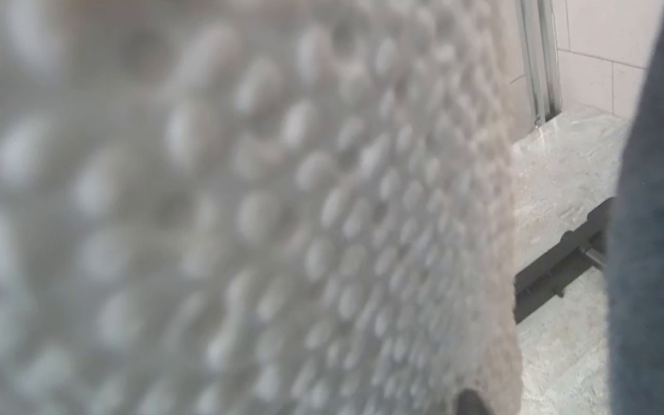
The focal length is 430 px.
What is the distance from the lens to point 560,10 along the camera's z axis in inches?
18.99

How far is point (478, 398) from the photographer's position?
8.8 cm

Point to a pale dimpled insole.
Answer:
(244,191)

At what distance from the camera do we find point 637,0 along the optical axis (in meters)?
0.385

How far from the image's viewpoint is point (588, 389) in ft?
1.022

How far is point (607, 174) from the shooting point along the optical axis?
0.434m
